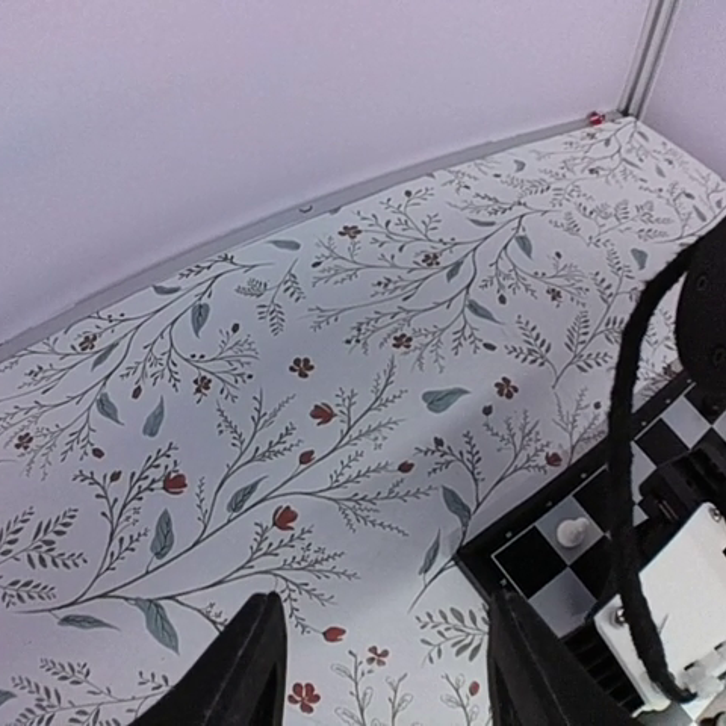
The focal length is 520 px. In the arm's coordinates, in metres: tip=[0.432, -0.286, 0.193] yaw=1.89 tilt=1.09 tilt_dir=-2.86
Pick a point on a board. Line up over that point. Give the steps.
Board: at (511, 564)
Where the gripper would land: (366, 663)
Error right in the image ~ 0.079 m
Error up in the image ~ 0.052 m
Image right, in the arm's axes = (cos(yaw), sin(yaw)) = (cos(1.89), sin(1.89)) = (-0.314, 0.949)
Image up, in the arm's axes = (-sin(yaw), cos(yaw)) = (-0.949, -0.314)
Move = error right * image right + error up * image up = 0.079 * (-0.314, 0.949) + 0.052 * (-0.949, -0.314) = (-0.074, 0.059) m
Goal = tip + move = (0.432, -0.286) + (-0.074, 0.059) = (0.358, -0.227) m
Length of the move = sqrt((-0.074)**2 + 0.059**2) = 0.095 m
Already lined up (within 0.02 m)? 0.095 >= 0.02, so no
